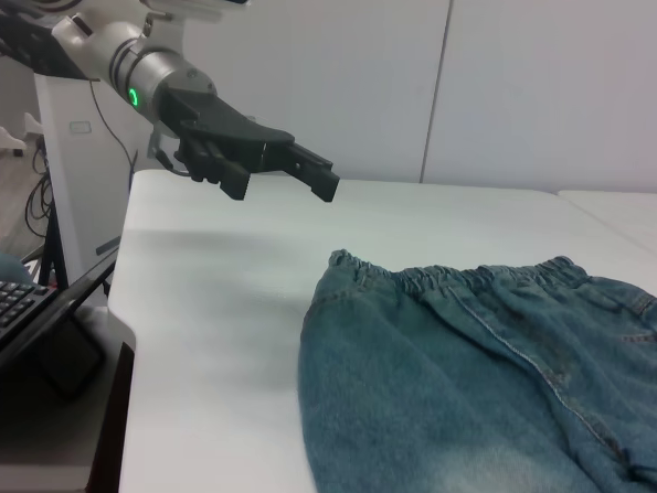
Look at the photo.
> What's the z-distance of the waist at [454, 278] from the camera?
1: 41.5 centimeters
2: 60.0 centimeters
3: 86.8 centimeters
2
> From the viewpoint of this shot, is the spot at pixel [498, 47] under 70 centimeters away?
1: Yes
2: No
2
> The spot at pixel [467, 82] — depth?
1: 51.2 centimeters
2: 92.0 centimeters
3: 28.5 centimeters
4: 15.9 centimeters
2
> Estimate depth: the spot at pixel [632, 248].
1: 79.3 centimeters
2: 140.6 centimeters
1
